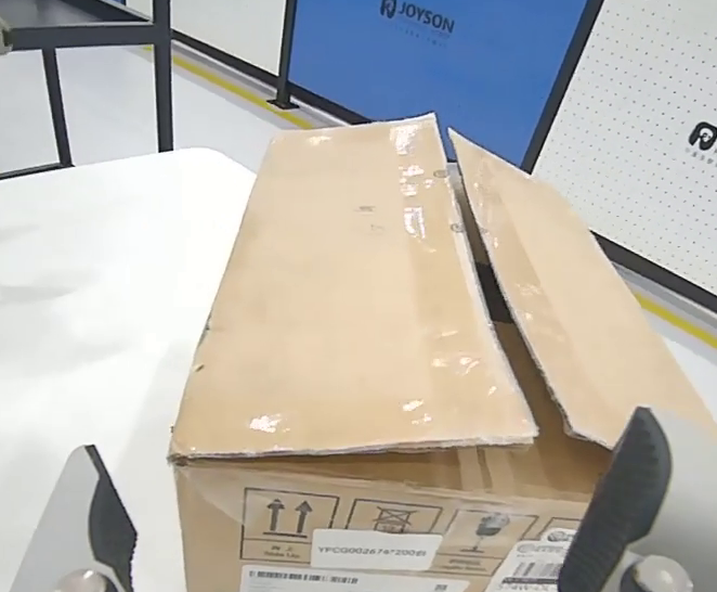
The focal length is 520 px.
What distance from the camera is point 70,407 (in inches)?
14.88

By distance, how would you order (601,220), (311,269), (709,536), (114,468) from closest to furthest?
(709,536)
(311,269)
(114,468)
(601,220)

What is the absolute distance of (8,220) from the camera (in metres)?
0.556

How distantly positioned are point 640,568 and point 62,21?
0.960 m

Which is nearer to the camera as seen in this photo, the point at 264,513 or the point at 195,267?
the point at 264,513

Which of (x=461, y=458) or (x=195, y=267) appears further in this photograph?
(x=195, y=267)

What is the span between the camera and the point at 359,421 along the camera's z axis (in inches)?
6.86

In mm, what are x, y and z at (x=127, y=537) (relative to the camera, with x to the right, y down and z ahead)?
(-47, 48, 100)

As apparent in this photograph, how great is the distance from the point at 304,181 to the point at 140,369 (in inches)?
8.16

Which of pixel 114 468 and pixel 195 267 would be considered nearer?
pixel 114 468

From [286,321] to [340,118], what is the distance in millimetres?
2941

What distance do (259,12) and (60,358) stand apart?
3115 millimetres

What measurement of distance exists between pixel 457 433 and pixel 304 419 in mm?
52

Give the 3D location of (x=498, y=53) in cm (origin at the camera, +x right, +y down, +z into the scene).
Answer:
(59.1, -100.9, 238.4)

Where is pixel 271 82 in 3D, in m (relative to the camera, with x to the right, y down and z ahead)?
(-0.505, -1.173, 3.239)

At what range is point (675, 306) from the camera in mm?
2156

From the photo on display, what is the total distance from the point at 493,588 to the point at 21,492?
286 millimetres

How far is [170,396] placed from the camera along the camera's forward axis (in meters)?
0.403

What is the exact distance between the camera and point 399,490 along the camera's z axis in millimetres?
177

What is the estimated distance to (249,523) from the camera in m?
0.188

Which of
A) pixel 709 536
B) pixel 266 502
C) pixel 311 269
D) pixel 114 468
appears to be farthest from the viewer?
pixel 114 468

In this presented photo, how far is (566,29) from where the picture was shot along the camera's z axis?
2192mm

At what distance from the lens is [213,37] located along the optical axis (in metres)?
3.385
